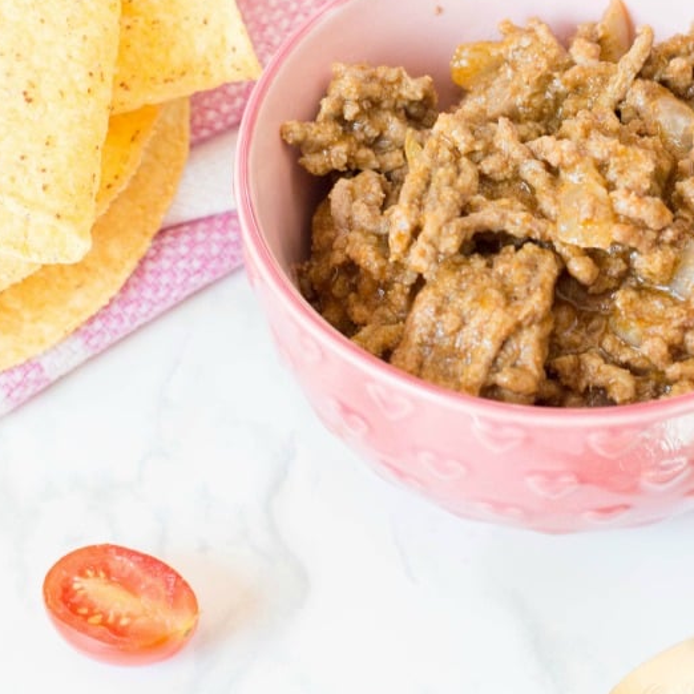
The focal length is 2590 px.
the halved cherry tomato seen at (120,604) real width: 21 mm
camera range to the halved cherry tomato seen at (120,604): 486 mm
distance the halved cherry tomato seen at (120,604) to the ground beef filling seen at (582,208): 115 mm
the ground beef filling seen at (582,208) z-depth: 482 mm
